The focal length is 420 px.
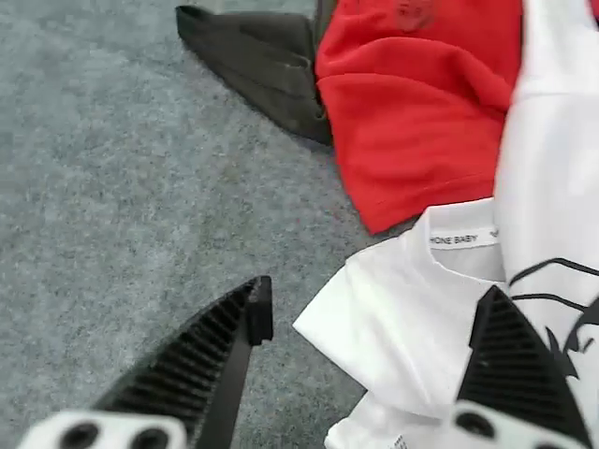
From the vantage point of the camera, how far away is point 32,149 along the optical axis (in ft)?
0.95

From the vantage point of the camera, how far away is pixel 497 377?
86 mm

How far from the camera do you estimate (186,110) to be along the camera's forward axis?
11.84 inches

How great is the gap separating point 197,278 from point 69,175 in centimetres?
11.2

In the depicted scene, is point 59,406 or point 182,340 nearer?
point 182,340

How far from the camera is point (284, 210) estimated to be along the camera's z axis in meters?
0.29

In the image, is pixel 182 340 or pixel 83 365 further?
pixel 83 365

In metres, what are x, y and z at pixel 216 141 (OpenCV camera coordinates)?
(-0.058, -0.060, 0.298)

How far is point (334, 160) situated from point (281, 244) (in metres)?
0.07

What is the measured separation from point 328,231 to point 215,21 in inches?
6.46

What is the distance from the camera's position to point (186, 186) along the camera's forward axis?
0.953ft

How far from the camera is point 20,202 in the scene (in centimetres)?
28.3

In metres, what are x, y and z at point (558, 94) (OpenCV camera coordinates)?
(0.160, -0.082, 0.262)

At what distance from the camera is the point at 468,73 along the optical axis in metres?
0.28

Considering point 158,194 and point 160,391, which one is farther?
point 158,194

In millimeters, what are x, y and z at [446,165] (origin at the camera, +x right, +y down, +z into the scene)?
(100, -42, 285)

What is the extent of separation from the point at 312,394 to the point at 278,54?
0.23 m

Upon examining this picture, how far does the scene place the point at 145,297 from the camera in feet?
0.90

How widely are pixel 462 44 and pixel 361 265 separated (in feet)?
0.53

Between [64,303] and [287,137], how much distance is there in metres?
0.18

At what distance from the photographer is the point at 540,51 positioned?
27.7 cm
